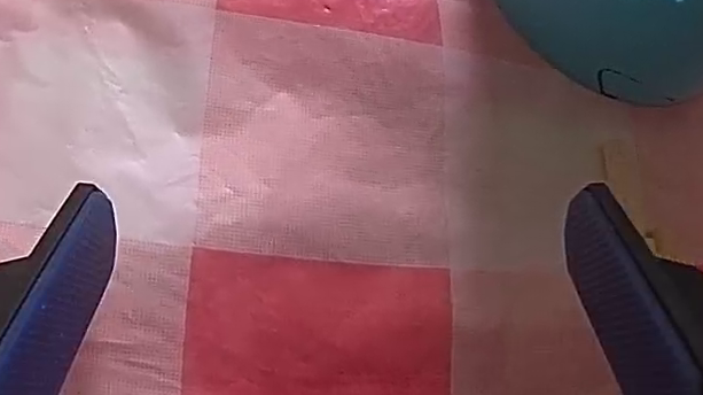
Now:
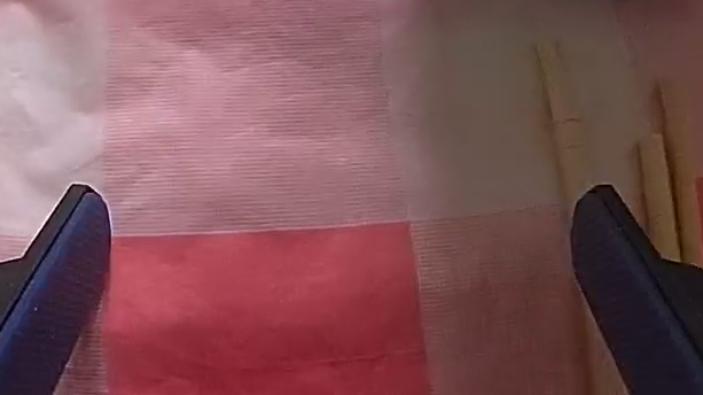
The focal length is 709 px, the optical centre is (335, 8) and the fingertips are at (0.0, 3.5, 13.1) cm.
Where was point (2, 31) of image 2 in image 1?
[107, 43]
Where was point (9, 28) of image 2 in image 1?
[114, 41]
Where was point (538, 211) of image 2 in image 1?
[552, 274]
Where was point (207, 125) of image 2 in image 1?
[293, 163]
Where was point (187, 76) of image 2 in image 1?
[279, 116]
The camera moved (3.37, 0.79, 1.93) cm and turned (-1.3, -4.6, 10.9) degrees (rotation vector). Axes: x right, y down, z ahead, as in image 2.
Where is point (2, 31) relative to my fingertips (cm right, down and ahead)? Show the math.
In image 1: (107, 43)
Lens distortion: too large to triangulate
Depth by eye ≈ 13.7 cm
Right of the camera ≈ -7.0 cm
Down from the camera ≈ 0.5 cm
Offset = (right, down, depth) - fingertips = (-7.0, 0.5, 13.7) - (0.0, 3.5, 13.1) = (-7.0, -3.0, 0.6) cm
Between the fingers? no
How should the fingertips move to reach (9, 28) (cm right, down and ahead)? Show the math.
In image 1: (114, 41)
Lens distortion: too large to triangulate
Depth by eye ≈ 13.8 cm
Right of the camera ≈ -6.9 cm
Down from the camera ≈ 0.4 cm
Offset = (right, down, depth) - fingertips = (-6.9, 0.4, 13.8) - (0.0, 3.5, 13.1) = (-6.9, -3.1, 0.7) cm
Between the fingers? no
